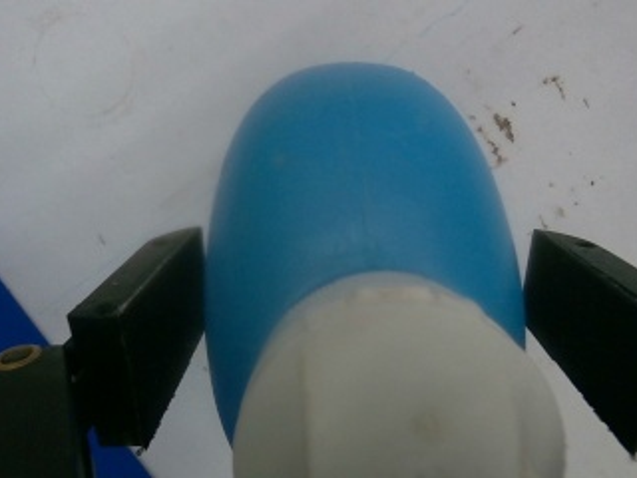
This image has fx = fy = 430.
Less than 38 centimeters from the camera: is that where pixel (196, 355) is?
Yep.
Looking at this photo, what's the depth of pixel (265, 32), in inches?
Approx. 8.5 inches.
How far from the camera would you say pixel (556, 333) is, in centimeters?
Approx. 9.3 centimeters.
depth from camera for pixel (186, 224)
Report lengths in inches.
Approx. 8.9 inches.
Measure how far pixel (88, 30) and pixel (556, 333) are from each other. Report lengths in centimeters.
Approx. 24.0 centimeters.
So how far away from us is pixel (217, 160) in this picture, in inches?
Approx. 8.8 inches.
